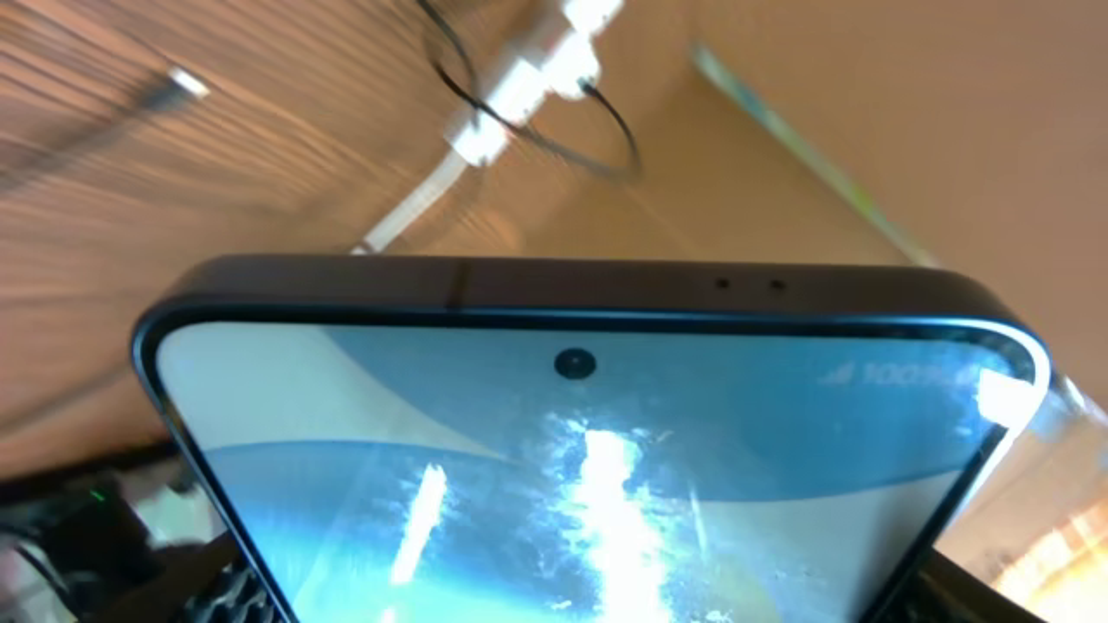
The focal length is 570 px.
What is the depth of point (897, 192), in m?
0.718
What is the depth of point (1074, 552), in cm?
78.6
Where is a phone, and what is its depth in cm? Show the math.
Location: (502, 440)
Edge pixels: (177, 439), (1011, 439)
Size in pixels = 1011 − 177 = 834 px
Physical size ≈ 8.3 cm
Depth = focal length × physical size / size in pixels = 570 × 8.3 / 834 = 5.7 cm
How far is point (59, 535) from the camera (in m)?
0.441
